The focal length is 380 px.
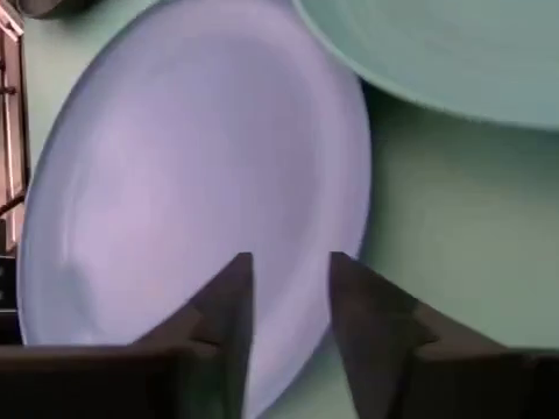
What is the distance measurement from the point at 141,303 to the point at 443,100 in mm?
197

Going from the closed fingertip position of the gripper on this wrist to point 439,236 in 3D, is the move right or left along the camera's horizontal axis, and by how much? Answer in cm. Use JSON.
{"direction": "right", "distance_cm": 5.9}

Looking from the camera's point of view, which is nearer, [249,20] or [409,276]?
[409,276]

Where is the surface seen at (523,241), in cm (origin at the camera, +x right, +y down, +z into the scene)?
(8.6, 1.1, 13.9)

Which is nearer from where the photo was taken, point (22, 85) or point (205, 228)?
point (205, 228)

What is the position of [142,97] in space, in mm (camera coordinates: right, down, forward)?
(-96, -78, 259)

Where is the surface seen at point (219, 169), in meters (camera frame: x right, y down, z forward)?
(-0.033, -0.022, 0.209)

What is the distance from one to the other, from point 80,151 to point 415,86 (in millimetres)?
252

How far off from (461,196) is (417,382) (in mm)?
105

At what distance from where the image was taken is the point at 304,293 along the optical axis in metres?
0.164

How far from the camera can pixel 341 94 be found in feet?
0.566

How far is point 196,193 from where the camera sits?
215mm

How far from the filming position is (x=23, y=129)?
1.219 feet

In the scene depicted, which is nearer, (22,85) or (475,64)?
(475,64)

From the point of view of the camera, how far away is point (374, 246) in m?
0.164

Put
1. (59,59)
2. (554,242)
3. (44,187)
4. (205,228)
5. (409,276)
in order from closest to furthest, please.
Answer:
(554,242) < (409,276) < (205,228) < (44,187) < (59,59)

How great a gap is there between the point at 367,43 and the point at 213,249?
0.123 m

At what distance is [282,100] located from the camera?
0.194 meters

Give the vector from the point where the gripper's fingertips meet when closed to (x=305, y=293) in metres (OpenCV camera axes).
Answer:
(0.007, 0.017, 0.054)

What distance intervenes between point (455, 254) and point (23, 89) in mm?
442

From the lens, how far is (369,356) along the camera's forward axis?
0.078 metres

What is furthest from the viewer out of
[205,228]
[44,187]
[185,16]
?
[44,187]

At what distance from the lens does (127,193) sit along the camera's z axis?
0.819 feet

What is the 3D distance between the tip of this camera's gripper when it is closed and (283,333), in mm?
67

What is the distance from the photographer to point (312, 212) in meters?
0.172

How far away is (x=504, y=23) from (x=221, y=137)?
0.138 meters

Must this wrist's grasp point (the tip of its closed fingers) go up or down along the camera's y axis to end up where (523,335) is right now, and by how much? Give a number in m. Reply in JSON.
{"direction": "down", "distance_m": 0.025}
